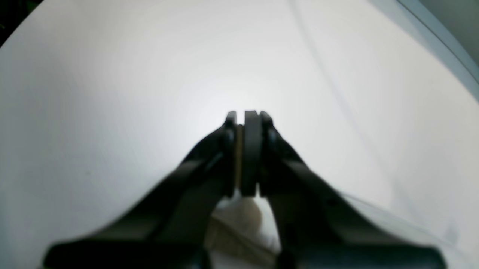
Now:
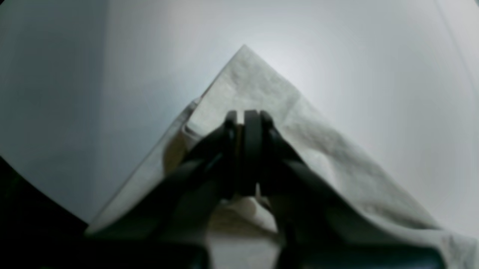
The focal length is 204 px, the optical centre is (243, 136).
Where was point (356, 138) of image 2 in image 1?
out of view
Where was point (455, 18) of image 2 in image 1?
[356, 109]
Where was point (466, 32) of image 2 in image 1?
[369, 122]
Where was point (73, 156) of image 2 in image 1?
out of view
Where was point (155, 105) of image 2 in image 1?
out of view
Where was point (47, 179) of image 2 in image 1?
out of view
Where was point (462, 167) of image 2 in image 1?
out of view
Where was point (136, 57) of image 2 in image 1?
out of view
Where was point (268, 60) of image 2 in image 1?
hidden
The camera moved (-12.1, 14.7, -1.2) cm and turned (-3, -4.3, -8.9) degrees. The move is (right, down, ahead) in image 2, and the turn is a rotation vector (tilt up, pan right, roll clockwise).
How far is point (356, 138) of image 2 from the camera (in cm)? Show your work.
Same point in image 1: out of view, so can't triangulate
Depth by eye ~ 19.8 cm
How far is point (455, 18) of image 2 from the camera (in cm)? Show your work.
Same point in image 1: (356, 109)
Lens distortion: too large to triangulate
Depth by eye ~ 28.7 cm
